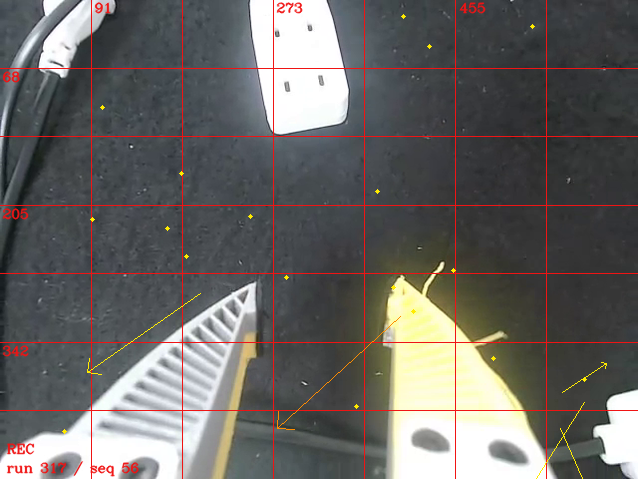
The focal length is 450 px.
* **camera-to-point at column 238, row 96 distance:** 7in
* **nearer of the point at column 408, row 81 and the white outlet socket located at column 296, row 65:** the white outlet socket located at column 296, row 65
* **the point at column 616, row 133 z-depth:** 7in
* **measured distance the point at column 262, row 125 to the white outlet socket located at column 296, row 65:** 1in
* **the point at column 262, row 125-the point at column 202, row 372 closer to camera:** the point at column 202, row 372
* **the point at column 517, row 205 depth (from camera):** 7in
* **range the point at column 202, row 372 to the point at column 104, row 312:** 4in
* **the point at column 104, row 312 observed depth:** 6in
